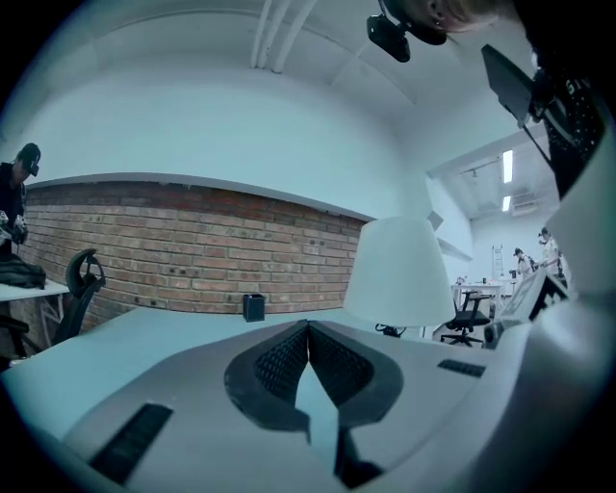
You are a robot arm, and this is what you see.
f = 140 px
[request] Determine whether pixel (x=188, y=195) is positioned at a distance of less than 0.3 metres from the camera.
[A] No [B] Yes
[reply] [A] No
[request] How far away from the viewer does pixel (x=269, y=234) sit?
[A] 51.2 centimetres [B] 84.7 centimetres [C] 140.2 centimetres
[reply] [B] 84.7 centimetres
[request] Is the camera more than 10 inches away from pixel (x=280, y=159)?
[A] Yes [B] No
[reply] [A] Yes
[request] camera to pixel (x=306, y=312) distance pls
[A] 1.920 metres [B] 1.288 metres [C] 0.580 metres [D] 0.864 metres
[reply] [D] 0.864 metres
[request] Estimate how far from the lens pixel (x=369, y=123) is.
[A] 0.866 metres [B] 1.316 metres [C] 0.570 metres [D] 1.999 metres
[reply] [B] 1.316 metres
